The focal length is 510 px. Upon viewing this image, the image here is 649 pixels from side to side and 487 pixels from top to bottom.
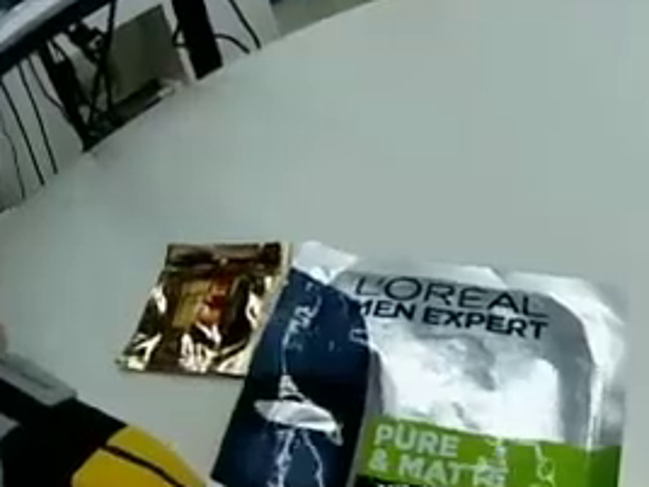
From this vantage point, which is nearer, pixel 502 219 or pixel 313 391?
pixel 313 391

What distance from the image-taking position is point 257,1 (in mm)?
1869

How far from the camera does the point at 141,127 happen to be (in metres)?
0.38

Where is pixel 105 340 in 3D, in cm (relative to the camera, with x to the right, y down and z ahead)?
(-10.0, 3.6, 21.2)

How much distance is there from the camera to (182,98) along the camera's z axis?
399mm

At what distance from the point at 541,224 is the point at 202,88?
0.31 meters

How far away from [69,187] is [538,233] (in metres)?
0.32

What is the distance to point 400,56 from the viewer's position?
34.8cm

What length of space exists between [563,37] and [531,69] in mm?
73

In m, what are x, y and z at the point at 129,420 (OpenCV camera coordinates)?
(-0.077, 0.060, 0.176)

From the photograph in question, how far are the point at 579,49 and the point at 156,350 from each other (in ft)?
1.06

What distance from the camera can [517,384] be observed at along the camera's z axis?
0.459 feet

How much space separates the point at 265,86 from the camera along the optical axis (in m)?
0.36

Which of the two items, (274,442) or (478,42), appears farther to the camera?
(478,42)

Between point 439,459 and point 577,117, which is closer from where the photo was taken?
point 439,459

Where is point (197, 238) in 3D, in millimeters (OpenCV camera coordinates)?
(-62, -4, 243)

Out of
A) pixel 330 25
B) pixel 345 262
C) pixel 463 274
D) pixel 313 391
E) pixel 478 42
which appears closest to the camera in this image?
pixel 313 391

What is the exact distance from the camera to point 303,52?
0.40m

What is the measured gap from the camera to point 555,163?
21.8 centimetres

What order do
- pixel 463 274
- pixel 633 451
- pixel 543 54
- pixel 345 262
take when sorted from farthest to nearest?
pixel 543 54, pixel 345 262, pixel 463 274, pixel 633 451

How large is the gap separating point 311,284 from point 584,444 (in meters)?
0.11

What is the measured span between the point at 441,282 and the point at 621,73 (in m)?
0.22

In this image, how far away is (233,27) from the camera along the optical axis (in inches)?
71.31
